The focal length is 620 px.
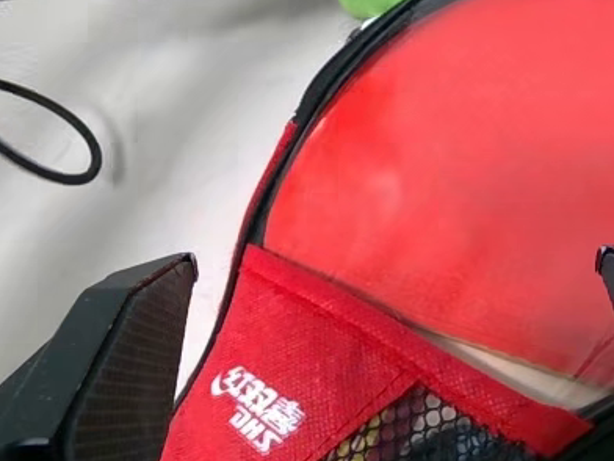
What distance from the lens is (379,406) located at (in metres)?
0.16

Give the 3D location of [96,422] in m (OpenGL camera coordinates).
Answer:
(-0.022, -0.020, -0.066)

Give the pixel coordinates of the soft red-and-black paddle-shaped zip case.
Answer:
(527, 171)

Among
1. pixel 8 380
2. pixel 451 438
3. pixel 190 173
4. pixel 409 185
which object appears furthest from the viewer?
pixel 190 173

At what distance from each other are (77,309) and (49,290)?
0.790ft

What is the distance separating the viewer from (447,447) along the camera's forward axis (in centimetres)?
14.4

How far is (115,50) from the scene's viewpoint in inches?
15.38

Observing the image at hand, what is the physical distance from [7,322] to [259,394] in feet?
0.60

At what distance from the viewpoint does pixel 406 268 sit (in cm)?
18.1

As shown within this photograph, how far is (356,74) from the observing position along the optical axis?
0.24 meters

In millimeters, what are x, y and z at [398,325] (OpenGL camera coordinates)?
(26, -26, -168)

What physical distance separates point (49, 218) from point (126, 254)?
2.93 inches

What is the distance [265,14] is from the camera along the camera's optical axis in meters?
0.32

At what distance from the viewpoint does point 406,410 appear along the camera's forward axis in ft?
0.51

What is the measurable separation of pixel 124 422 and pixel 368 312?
109mm

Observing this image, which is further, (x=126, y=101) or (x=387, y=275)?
(x=126, y=101)

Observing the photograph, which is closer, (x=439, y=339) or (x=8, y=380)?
(x=8, y=380)

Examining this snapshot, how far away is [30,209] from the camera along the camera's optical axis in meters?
0.34
